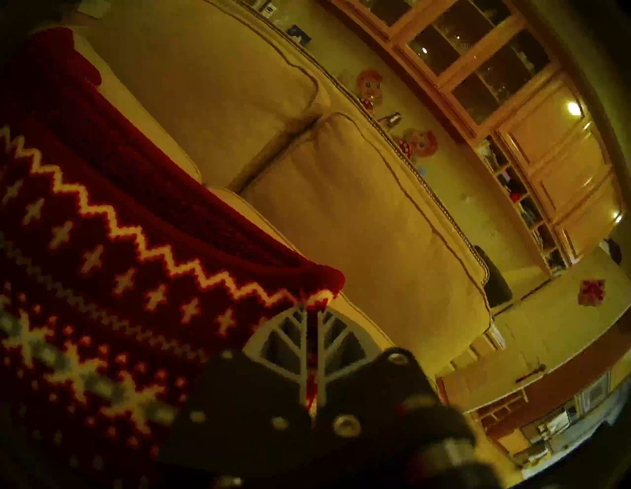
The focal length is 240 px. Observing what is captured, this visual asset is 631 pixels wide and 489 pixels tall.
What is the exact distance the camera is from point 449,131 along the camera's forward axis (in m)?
1.626

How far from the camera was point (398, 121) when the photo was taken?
5.645ft

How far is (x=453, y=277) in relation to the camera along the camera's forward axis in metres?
0.486

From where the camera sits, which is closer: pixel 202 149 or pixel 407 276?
pixel 202 149

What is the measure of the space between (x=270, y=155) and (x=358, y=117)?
0.284 m

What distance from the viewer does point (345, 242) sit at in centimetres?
44.0

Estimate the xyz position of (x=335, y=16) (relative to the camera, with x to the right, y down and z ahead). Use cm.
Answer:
(18.8, -171.5, 155.8)

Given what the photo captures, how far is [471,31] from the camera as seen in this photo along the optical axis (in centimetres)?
120.0

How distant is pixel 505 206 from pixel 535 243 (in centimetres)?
36.8

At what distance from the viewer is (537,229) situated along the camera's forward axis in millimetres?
1546

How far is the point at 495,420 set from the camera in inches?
83.13

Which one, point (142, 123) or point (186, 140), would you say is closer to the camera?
point (142, 123)

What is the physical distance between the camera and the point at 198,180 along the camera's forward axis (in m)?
0.375

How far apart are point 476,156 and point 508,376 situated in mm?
1823

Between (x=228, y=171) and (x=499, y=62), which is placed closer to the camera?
(x=228, y=171)

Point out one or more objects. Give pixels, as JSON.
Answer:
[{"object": "blanket", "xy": [85, 273]}]

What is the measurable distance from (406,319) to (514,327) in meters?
2.320

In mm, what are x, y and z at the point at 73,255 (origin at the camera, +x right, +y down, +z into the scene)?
(-131, 7, 110)
